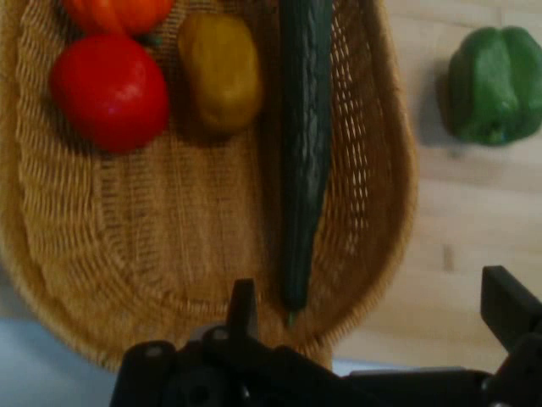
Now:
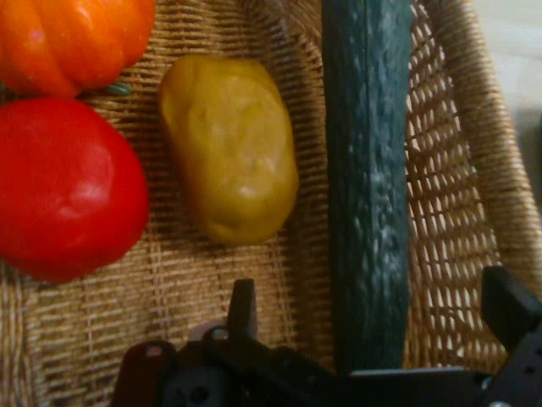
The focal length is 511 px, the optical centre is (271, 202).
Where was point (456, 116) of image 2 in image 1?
[367, 50]
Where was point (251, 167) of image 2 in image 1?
[228, 77]
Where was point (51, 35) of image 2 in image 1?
out of view
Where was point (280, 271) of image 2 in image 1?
[255, 158]
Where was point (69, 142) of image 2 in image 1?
[120, 57]
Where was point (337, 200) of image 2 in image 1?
[285, 101]
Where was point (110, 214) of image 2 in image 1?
[142, 99]
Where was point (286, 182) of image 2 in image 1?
[252, 89]
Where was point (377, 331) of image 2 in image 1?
[305, 179]
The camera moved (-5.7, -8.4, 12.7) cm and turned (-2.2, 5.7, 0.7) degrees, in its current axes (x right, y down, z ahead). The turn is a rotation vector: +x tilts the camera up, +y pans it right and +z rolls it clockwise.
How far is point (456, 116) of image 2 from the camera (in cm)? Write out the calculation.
In image 1: (367, 50)
Lens distortion: small
Corrected for the turn = (367, 50) rotated by (2.2, -5.7, -0.7) degrees = (314, 30)
Parallax in x = 314 − 456 = -142 px
Pixels from centre = 314 − 271 = 43 px
Depth = (focal length × move right − pixels from centre × move ahead) / parallax = (511 × (-5.7) − 43 × 12.7) / (-142) = (-2912.7 − 546.1) / (-142) = -3458.8 / (-142) = 24.4 cm
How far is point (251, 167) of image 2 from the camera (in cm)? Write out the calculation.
In image 1: (228, 77)
Lens distortion: small
Corrected for the turn = (228, 77) rotated by (2.2, -5.7, -0.7) degrees = (174, 55)
Parallax in y = 55 − 167 = -112 px
Pixels from centre = 55 − 202 = -147 px
Depth = (focal length × move down − pixels from centre × move ahead) / parallax = (511 × (-8.4) − (-147) × 12.7) / (-112) = (-4292.4 − (-1866.9)) / (-112) = -2425.5 / (-112) = 21.7 cm
